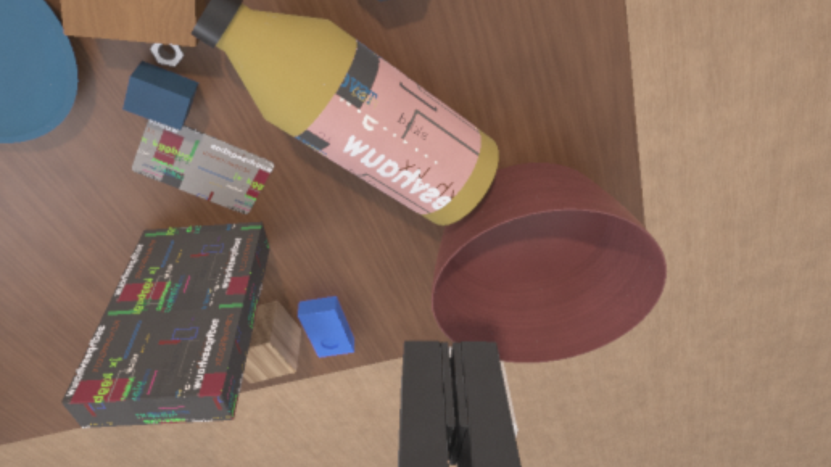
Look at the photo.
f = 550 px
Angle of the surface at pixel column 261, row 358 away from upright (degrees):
90
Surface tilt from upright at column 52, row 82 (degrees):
66
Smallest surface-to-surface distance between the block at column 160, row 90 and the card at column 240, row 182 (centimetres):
0.9
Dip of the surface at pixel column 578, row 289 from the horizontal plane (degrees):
74
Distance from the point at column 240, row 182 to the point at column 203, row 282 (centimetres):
7.3
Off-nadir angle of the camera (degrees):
44
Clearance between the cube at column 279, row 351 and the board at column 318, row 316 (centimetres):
1.0
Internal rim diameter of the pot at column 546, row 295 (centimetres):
15.1
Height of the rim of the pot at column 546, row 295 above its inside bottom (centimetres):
6.3
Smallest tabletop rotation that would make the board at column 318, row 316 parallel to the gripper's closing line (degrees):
76
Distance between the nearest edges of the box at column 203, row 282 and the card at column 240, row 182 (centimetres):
0.9
